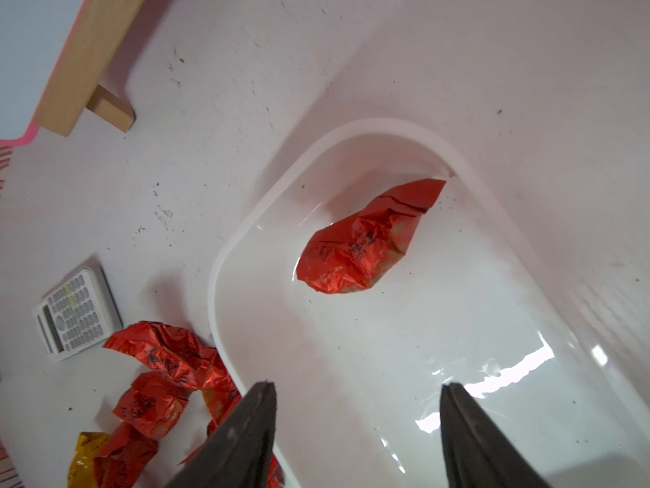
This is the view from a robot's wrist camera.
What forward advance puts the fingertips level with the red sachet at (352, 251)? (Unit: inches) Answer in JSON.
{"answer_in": 2.4}
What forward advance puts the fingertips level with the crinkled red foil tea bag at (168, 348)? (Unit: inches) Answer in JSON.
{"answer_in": 4.8}
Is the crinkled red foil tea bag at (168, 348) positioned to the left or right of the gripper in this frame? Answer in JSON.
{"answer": "left"}
